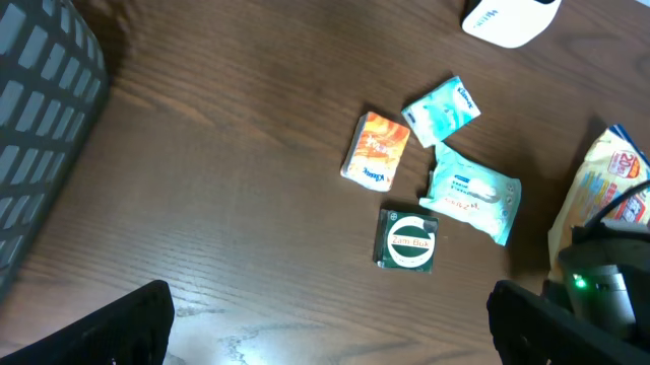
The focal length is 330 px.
Query: Which side of the teal wipes pouch at [474, 194], left or right in the camera view, faces away from the orange packet at [369, 168]?
Result: right
Query: If you cut the photo in half but wanted to keep the small teal pack at [437, 116], which half would you throw away, left or right?
Result: left
Query: Suppose the picture is reflected across a vertical line. Would the orange packet at [369, 168] then sit to the right or left of the teal wipes pouch at [474, 194]?
Result: right
Query: Does the small teal pack at [437, 116] come after or before the image centre in a right-to-left scan?
Result: before
